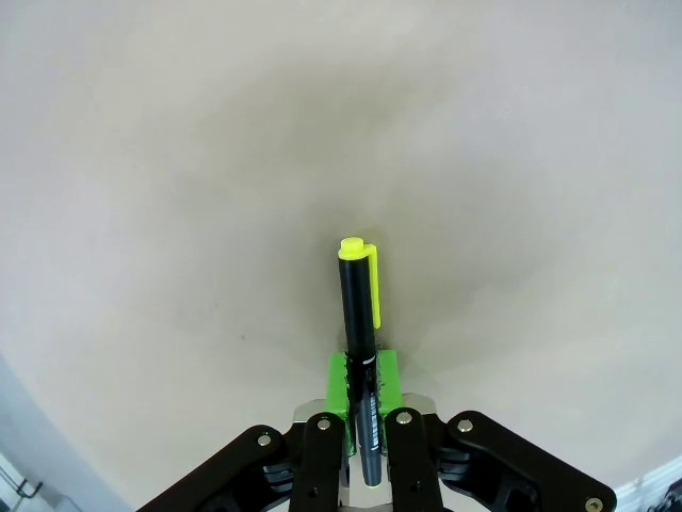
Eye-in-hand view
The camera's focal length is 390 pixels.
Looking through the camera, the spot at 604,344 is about 15 centimetres away.
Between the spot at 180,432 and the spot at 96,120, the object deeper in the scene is the spot at 180,432.
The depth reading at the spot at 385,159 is 13 centimetres.
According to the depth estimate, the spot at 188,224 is 15 centimetres from the camera.
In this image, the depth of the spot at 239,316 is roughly 16 centimetres.
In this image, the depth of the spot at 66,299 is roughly 17 centimetres.
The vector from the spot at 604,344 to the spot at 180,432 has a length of 23 centimetres.
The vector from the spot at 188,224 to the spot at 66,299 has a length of 9 centimetres.
